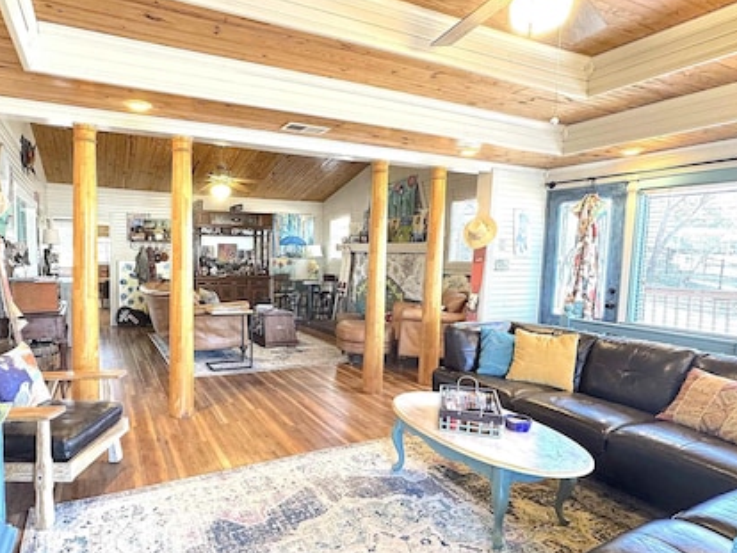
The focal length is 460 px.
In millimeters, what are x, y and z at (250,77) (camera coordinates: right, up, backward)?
(-828, 1346, -3085)

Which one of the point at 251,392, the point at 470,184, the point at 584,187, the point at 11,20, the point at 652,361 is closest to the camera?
the point at 11,20

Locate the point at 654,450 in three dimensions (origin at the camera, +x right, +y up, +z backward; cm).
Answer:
(149, -95, -274)

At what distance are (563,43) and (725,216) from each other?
2.37m

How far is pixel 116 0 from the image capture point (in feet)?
7.19

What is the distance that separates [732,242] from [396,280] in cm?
469

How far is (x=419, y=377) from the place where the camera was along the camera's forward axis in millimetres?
5496

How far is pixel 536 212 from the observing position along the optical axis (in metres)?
5.87

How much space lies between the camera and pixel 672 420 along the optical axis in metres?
3.18

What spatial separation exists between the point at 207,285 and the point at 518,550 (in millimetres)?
7450

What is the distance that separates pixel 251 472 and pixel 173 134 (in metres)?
2.63

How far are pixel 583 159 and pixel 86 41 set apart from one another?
15.3 ft

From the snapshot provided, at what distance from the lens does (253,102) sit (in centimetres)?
312

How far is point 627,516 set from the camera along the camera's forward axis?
2.80 meters

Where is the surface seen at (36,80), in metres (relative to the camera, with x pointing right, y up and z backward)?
(-2.05, 1.21, -2.58)

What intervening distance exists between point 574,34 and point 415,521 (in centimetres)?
294

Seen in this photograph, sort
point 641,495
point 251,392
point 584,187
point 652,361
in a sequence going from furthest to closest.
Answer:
point 584,187, point 251,392, point 652,361, point 641,495

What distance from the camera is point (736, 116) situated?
3.72 metres

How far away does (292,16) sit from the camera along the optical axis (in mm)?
2392

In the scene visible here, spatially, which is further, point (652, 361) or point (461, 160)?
point (461, 160)

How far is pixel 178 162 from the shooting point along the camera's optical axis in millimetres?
3613

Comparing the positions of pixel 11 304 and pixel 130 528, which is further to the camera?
pixel 11 304

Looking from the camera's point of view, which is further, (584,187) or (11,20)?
(584,187)
